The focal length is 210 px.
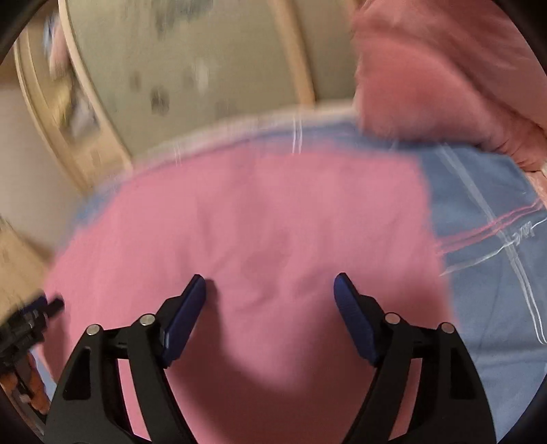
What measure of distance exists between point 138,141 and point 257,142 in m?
0.60

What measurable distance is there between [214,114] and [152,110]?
243 millimetres

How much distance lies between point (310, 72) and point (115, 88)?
0.70 m

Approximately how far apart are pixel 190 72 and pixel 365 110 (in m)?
0.55

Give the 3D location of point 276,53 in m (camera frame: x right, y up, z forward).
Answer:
(0.017, 0.504, 0.473)

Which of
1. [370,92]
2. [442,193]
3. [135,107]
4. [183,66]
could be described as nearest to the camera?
[442,193]

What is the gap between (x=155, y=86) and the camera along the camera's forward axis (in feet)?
1.74

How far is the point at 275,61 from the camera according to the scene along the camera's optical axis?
0.50 metres

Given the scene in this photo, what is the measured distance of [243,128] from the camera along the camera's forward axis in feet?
1.66

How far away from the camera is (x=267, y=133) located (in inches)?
17.36

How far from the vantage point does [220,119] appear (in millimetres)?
647

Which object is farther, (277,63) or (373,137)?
(277,63)

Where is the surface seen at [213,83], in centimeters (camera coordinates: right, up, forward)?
(-18.2, 44.7, 54.7)

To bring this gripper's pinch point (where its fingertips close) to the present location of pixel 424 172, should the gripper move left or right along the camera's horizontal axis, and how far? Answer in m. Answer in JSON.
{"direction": "right", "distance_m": 0.228}

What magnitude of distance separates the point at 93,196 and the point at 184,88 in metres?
0.48

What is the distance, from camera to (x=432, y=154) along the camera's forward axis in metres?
0.27

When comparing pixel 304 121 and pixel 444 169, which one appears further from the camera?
pixel 304 121

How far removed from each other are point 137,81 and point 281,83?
507 millimetres

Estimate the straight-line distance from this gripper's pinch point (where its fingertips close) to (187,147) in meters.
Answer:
0.50

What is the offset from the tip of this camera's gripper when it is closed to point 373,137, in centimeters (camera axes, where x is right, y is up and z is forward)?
(19.0, 19.6, 20.4)

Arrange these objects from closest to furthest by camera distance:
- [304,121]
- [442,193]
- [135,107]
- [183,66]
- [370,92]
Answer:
[442,193], [370,92], [304,121], [183,66], [135,107]

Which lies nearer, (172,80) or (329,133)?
(329,133)

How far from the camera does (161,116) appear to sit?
2.031 ft

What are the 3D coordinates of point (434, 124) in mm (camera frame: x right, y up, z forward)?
(273, 165, 241)

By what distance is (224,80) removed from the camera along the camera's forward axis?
54.2 cm

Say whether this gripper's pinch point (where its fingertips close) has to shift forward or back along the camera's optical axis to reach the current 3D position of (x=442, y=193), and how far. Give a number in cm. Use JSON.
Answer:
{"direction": "forward", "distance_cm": 8.2}

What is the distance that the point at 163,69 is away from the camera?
1.605 feet
